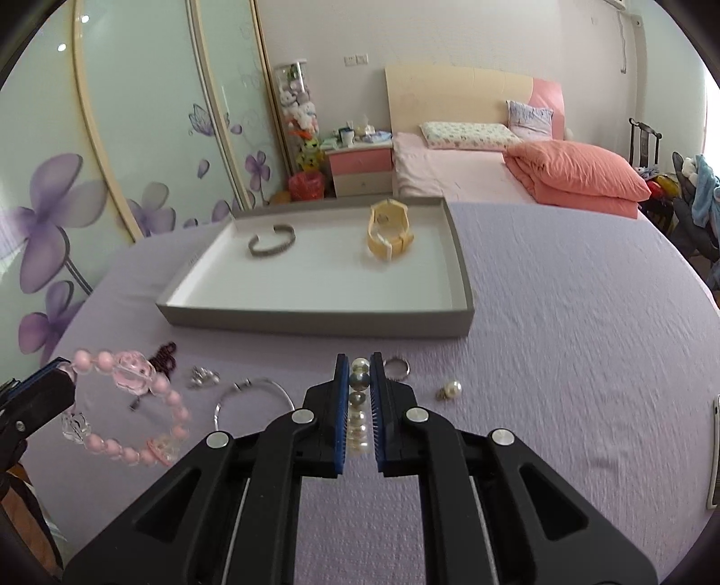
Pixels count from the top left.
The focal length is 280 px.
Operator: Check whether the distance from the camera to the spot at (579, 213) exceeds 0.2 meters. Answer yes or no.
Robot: Yes
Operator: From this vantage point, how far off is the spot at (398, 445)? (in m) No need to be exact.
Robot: 0.07 meters
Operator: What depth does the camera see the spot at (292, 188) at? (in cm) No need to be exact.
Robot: 185 centimeters
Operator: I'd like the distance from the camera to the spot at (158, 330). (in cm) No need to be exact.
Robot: 27 centimeters
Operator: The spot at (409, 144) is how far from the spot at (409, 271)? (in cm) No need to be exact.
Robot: 167 centimeters
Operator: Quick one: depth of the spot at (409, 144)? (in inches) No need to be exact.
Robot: 64 inches
